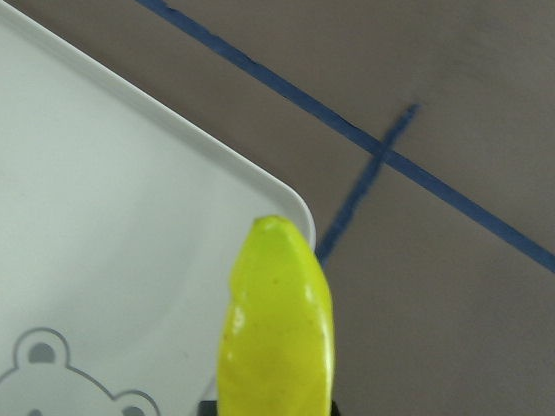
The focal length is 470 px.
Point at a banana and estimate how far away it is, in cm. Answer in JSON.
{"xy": [276, 363], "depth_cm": 12.6}
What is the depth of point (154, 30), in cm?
30.1
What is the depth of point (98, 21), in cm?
30.0
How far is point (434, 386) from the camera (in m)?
0.290
